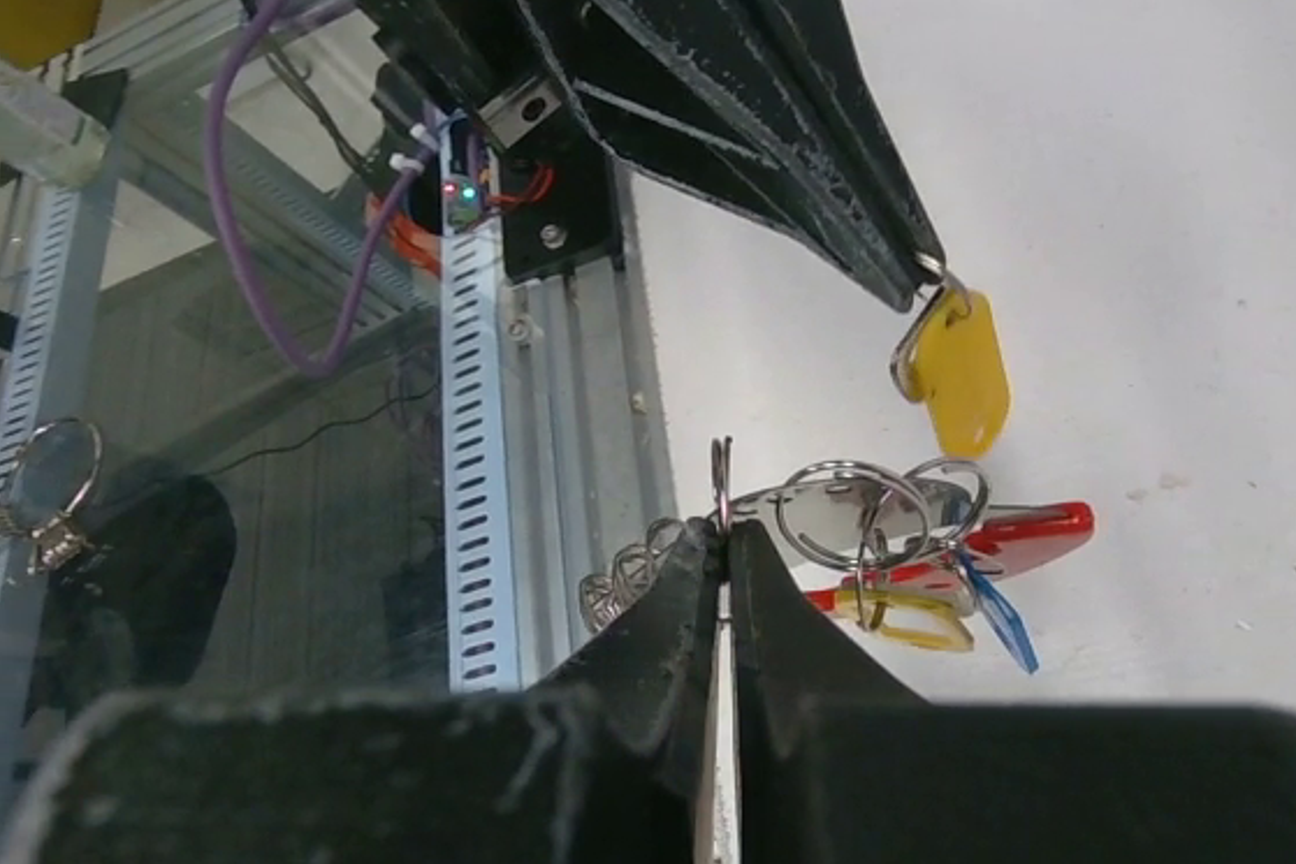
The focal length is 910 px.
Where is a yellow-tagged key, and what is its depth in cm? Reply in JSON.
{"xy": [956, 371], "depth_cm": 17.2}
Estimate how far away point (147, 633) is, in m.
0.541
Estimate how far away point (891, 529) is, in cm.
14.6
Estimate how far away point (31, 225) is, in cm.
71.4
